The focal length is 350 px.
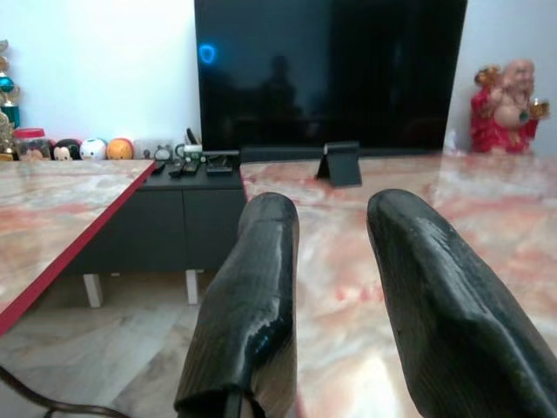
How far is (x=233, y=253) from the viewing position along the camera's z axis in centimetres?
7.1

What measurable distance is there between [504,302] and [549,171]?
0.964m

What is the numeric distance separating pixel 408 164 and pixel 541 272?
0.518 m

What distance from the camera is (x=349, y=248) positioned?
1.402ft

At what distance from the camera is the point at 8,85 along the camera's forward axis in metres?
1.403

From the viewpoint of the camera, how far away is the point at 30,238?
1.475 ft

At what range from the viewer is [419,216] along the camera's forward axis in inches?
3.11

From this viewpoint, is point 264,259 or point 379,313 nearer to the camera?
point 264,259

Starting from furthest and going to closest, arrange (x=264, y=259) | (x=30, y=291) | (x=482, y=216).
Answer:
1. (x=482, y=216)
2. (x=30, y=291)
3. (x=264, y=259)

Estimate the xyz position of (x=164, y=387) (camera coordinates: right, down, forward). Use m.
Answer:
(-0.375, 0.583, 1.134)

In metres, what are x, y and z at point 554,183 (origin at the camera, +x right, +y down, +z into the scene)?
(0.568, -0.051, 0.722)

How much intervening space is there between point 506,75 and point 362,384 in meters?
1.693

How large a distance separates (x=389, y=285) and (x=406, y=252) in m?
0.017

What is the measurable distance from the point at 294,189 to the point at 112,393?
0.951 m

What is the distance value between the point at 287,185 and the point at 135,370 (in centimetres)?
94.5

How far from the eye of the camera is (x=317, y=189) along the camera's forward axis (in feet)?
2.185

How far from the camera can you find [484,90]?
59.95 inches

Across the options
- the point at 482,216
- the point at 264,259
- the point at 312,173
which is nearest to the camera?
the point at 264,259

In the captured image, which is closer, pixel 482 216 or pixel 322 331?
pixel 322 331

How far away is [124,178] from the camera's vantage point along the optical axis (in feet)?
2.415

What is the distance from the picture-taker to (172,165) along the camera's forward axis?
4.885ft

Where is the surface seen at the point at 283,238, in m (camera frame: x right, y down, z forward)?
(0.001, 0.007, 0.075)

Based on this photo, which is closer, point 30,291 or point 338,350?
point 338,350
